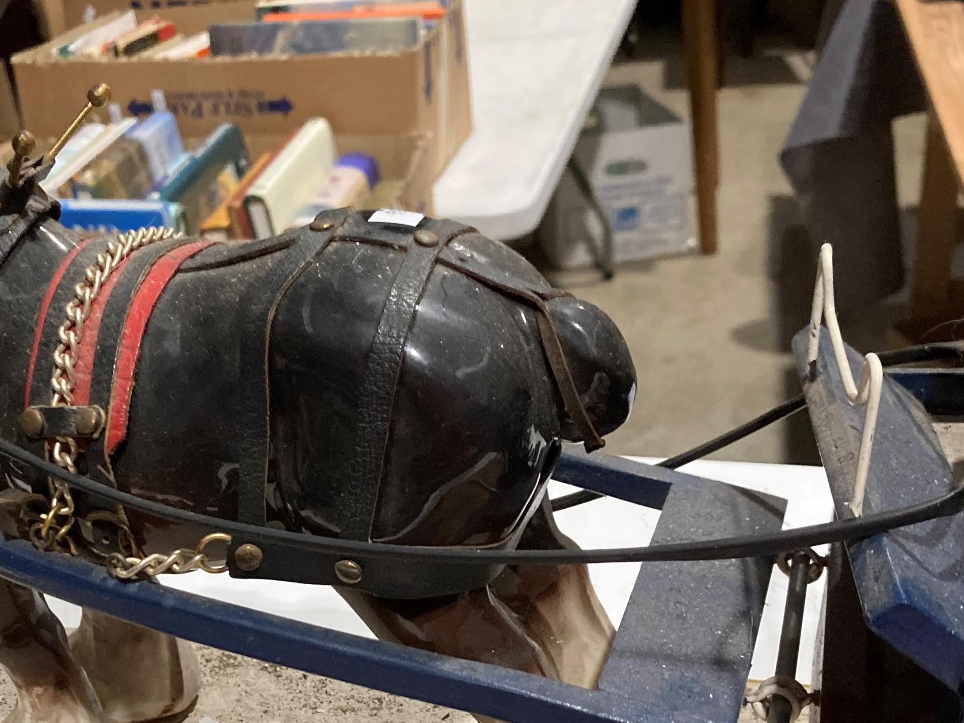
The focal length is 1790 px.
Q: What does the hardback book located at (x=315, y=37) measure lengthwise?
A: 0.7 ft
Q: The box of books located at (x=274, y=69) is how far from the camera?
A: 6.1 ft
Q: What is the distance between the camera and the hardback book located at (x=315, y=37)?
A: 6.3 ft
